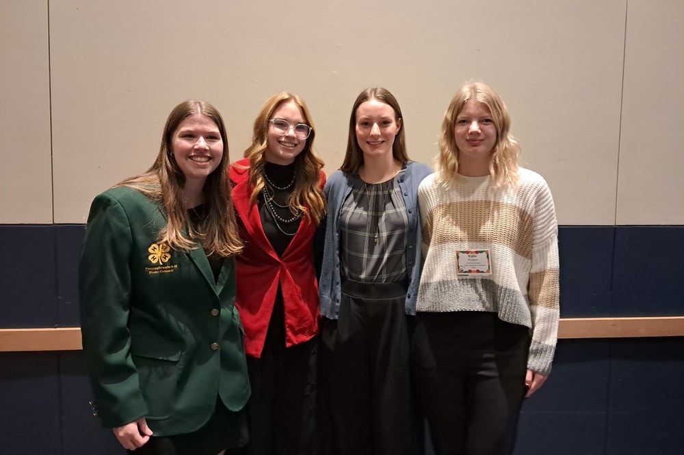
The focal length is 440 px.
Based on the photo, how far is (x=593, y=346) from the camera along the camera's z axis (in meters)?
2.40

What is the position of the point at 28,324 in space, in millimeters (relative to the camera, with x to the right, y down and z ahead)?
(-1558, 484, 2170)

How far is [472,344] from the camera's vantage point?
1.60 m

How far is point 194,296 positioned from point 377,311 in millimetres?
701

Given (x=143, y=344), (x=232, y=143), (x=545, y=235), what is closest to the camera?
(x=143, y=344)

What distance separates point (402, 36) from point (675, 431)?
8.81 feet

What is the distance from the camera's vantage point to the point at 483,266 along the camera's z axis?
1.62 metres

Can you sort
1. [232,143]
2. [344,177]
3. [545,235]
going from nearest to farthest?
[545,235], [344,177], [232,143]

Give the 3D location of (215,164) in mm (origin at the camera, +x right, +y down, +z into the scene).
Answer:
(-434, -214, 1495)

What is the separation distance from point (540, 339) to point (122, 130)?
2101 mm

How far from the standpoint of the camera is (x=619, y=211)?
2365 millimetres

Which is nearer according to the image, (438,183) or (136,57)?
(438,183)

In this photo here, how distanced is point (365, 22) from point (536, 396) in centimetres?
220

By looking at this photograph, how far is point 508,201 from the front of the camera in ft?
5.27

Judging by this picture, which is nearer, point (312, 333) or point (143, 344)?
point (143, 344)

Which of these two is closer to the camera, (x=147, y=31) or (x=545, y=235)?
(x=545, y=235)

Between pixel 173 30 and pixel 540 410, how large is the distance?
2777 mm

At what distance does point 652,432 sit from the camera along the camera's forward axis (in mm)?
2488

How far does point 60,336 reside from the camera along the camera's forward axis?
84.7 inches

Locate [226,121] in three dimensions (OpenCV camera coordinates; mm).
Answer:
(-589, -536, 2217)

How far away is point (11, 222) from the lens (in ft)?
6.98

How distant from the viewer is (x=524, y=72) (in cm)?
229

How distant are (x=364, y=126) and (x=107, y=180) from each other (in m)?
1.33
